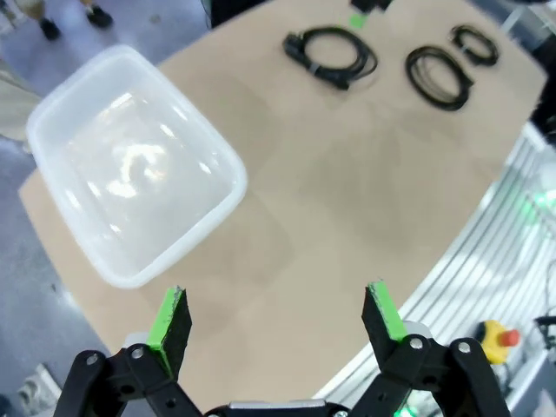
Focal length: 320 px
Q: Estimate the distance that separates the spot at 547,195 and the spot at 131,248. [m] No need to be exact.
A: 0.99
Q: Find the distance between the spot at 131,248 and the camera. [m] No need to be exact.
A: 0.43
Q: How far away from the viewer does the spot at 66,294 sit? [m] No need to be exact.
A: 1.24
